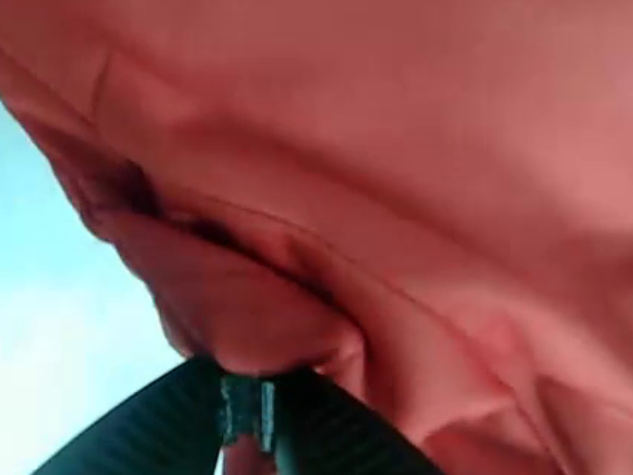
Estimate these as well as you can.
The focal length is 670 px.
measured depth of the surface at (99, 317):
13.9 cm
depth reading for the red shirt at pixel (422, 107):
11.7 cm
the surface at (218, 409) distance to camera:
11.4 cm
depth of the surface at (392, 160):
12.0 cm
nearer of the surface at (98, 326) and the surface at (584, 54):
The surface at (584, 54)
